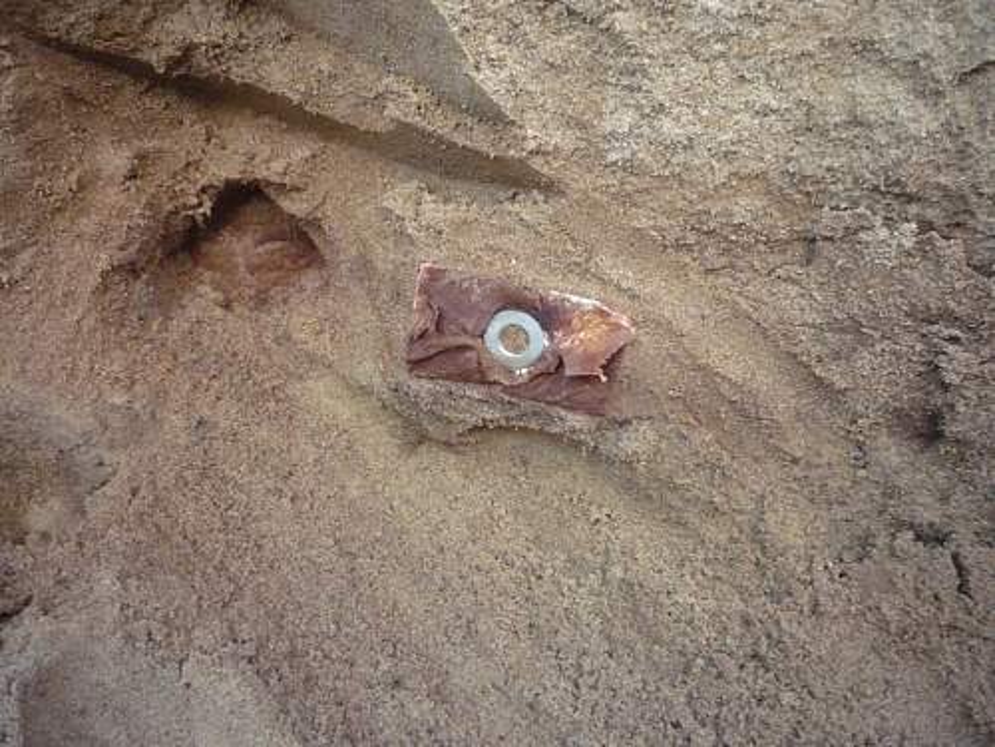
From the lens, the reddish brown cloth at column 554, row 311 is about 53 cm away.
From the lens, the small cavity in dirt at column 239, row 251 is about 60 cm away.
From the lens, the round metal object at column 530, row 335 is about 53 cm away.
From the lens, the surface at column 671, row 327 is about 55 cm away.
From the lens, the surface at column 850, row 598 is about 53 cm away.
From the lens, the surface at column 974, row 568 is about 53 cm away.
